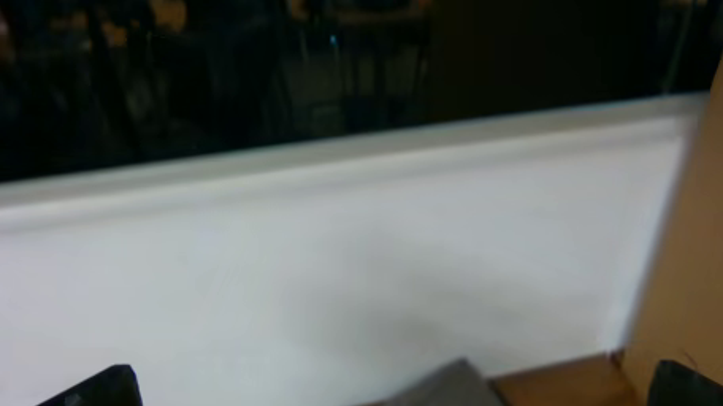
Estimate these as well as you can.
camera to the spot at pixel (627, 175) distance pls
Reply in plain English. The z-distance from the camera to the spot at pixel (627, 175) is 56.7 cm.
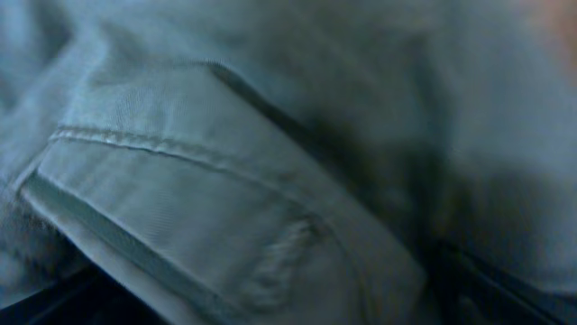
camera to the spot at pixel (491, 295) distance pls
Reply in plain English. The z-distance from the camera to the spot at pixel (491, 295) is 6.9 cm.
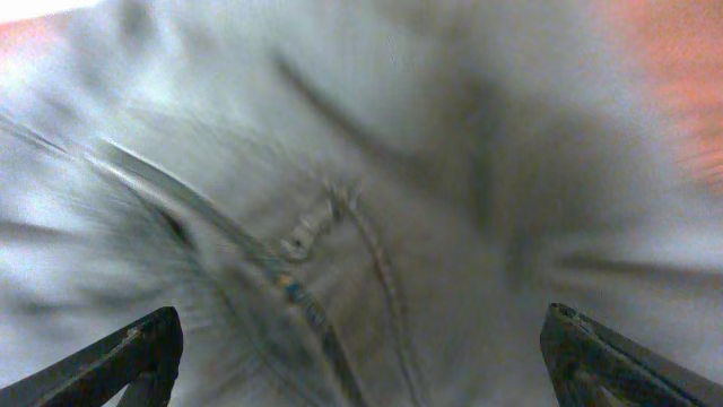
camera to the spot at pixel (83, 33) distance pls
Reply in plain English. The z-distance from the camera to the spot at pixel (83, 33) is 18.9 cm.
